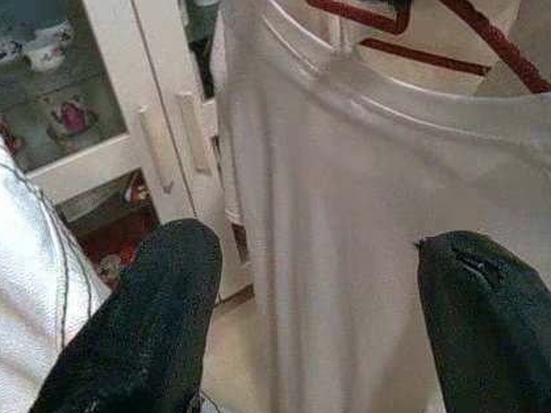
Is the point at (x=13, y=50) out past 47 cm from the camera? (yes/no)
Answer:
yes
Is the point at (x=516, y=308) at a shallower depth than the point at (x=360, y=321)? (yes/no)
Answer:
yes
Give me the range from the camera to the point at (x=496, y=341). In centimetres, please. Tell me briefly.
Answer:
Approximately 7.1 cm.
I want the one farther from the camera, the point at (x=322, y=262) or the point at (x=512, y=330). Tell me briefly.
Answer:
The point at (x=322, y=262), I'd say.
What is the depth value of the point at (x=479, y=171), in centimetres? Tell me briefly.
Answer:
Estimated at 27.3 cm.
